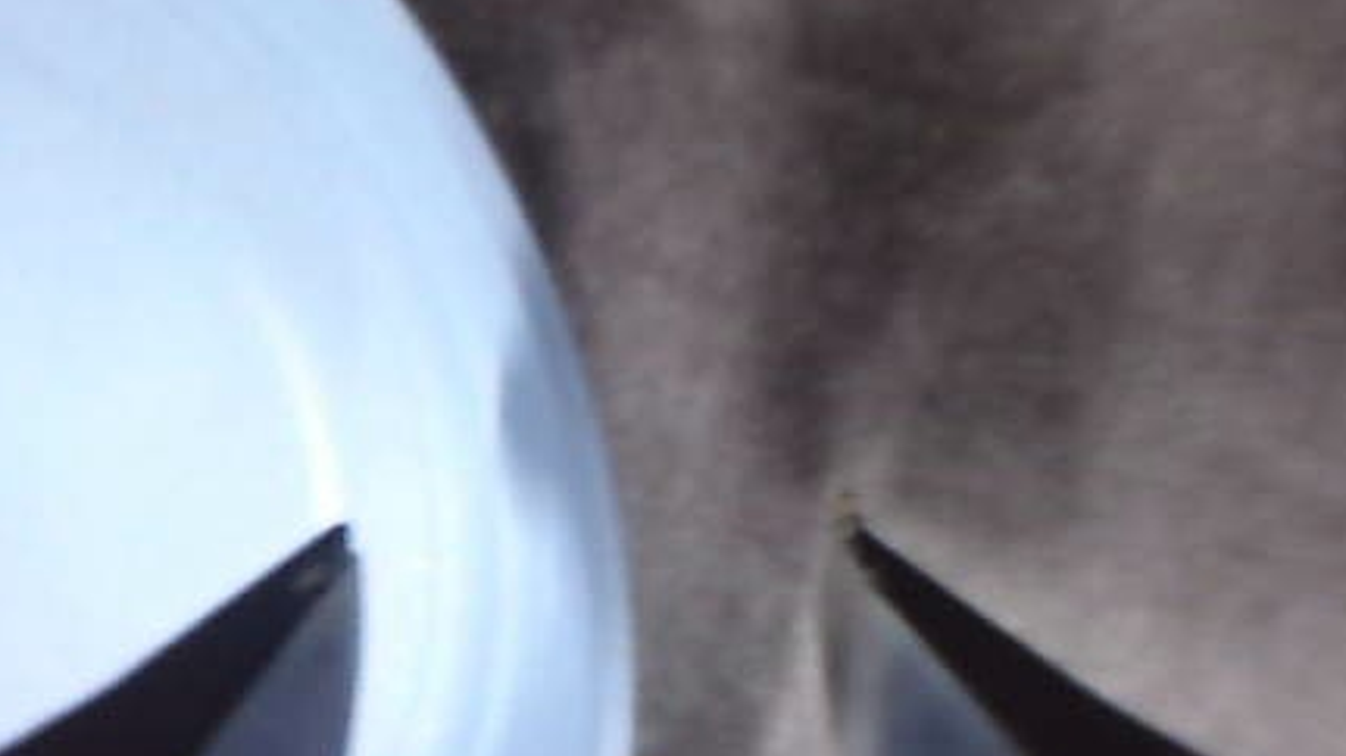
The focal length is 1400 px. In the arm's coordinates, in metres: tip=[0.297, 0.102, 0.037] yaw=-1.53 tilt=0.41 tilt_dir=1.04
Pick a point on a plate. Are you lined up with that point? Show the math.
Plate: pixel (57, 248)
Where the gripper would land: (691, 531)
Error right in the image ≈ -0.078 m
Error up in the image ≈ 0.026 m
Image right, in the arm's axes = (cos(yaw), sin(yaw)) = (cos(-1.53), sin(-1.53)) = (0.041, -0.999)
Image up, in the arm's axes = (-sin(yaw), cos(yaw)) = (0.999, 0.041)
Move = error right × image right + error up × image up = -0.078 × (0.041, -0.999) + 0.026 × (0.999, 0.041) = (0.023, 0.079) m
New position = tip + move = (0.297, 0.102) + (0.023, 0.079) = (0.320, 0.181) m
Length of the move = √(0.023² + 0.079²) = 0.082 m
Lined up (within 0.02 m)? 0.082 ≥ 0.02, so no
